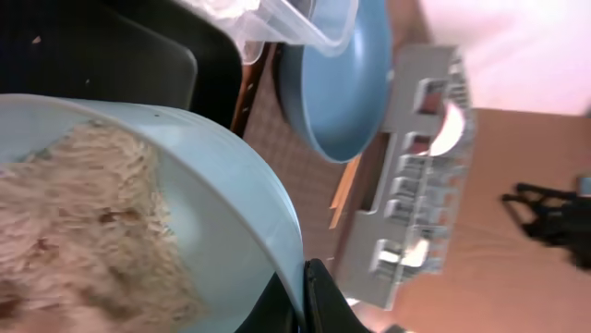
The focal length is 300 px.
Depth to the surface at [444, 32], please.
Approximately 69.0 cm.
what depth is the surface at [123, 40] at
Approximately 18.7 cm.
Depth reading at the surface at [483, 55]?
Approximately 73.6 cm.
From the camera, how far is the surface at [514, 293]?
Approximately 89.8 cm.
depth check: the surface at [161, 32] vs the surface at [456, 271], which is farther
The surface at [456, 271].
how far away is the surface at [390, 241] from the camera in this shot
Approximately 50.2 cm.
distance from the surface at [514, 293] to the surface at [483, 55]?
Approximately 70.7 cm.
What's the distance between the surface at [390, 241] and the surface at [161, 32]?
Approximately 44.5 cm.
